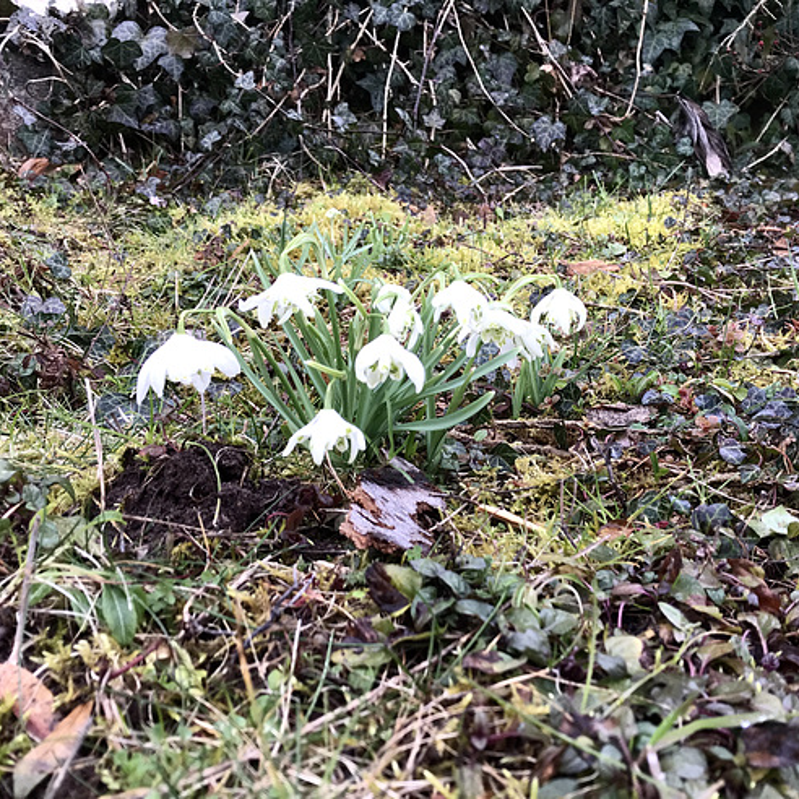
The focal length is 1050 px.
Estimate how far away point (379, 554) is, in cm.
34.3
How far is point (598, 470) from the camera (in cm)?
41.0
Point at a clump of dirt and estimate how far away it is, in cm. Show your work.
Location: (197, 492)
Edge pixels: (107, 494), (317, 492)
Apparent size = √((317 − 107)² + (494 − 492)²) = 210 px
Actual size ≈ 7.2 cm
Distance from the camera = focal length × actual size / apparent size = 1050 × 7.2 / 210 = 36.0 cm
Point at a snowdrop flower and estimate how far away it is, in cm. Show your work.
Location: (288, 298)
Edge pixels: (241, 309), (335, 283)
Apparent size = √((335 − 241)² + (309 − 283)²) = 98 px
Actual size ≈ 3.3 cm
Distance from the camera = focal length × actual size / apparent size = 1050 × 3.3 / 98 = 35.4 cm
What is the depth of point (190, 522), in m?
0.350
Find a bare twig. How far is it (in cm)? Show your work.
Location: (25, 591)
Edge pixels: (15, 665), (36, 513)
Apparent size = √((36 − 15)² + (665 − 513)²) = 153 px
Actual size ≈ 4.3 cm
Distance from the camera = focal length × actual size / apparent size = 1050 × 4.3 / 153 = 29.5 cm
